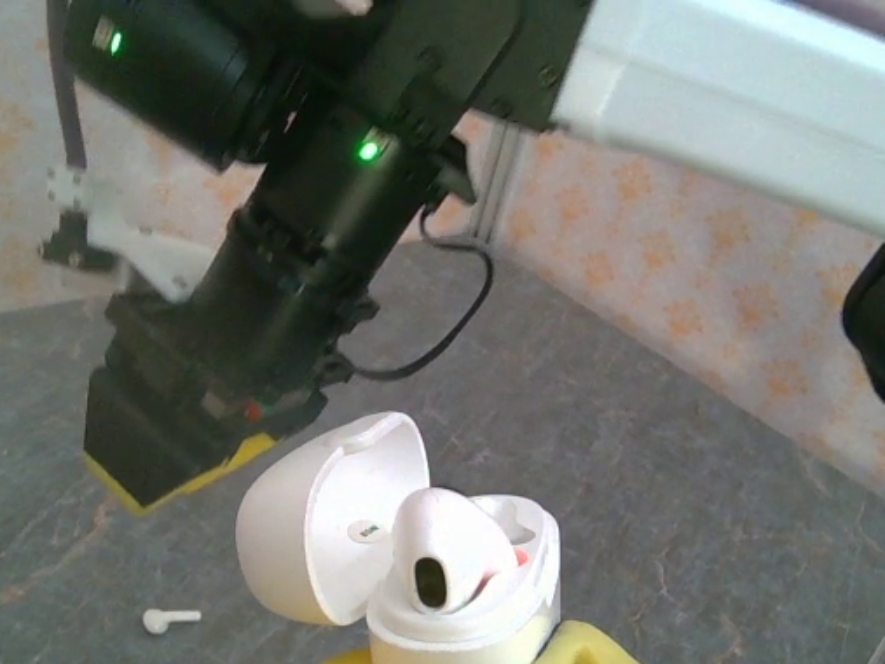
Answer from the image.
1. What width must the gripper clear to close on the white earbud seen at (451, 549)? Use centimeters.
Approximately 1.3 cm
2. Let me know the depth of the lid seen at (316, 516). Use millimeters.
Approximately 81 mm
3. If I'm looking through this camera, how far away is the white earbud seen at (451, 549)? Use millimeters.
Approximately 76 mm
